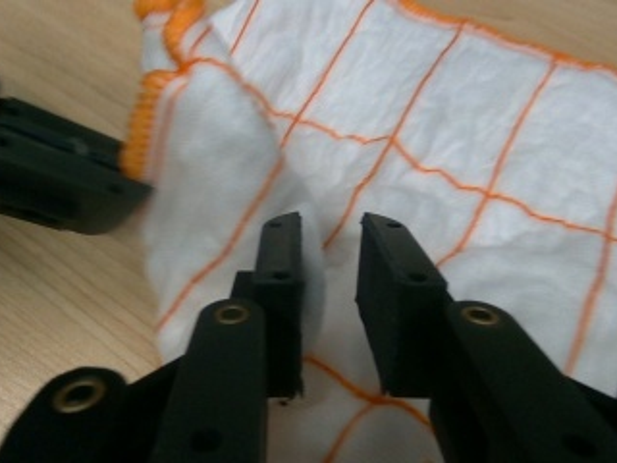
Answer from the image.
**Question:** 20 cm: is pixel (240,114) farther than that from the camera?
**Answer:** No.

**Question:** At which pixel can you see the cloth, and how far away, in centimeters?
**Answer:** (498,124), 18.4 cm

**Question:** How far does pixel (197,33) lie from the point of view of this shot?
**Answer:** About 10.3 cm.

